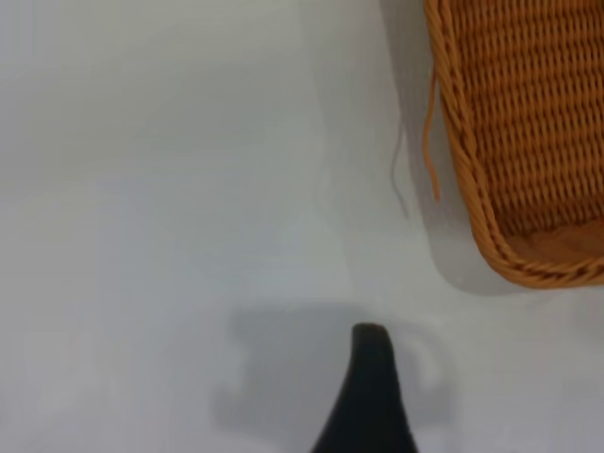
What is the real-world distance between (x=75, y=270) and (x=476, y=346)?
305mm

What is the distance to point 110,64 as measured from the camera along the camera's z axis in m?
0.463

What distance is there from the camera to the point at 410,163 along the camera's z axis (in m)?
0.442

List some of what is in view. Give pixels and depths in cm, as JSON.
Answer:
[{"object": "brown basket", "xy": [528, 142], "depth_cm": 42.3}]

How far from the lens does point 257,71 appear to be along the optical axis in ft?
1.494

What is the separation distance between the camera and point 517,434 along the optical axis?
0.415m

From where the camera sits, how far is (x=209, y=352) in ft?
1.415

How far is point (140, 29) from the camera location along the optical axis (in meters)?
0.465

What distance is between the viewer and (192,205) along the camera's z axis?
445mm

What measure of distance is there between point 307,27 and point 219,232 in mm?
176

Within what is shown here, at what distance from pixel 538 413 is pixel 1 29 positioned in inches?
20.03

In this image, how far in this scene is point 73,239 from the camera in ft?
1.463

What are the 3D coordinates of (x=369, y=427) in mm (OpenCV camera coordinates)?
(9, 29, 86)

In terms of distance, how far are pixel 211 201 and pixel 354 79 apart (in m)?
0.146

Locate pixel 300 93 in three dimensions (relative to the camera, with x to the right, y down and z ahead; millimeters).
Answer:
(-6, -109, 452)
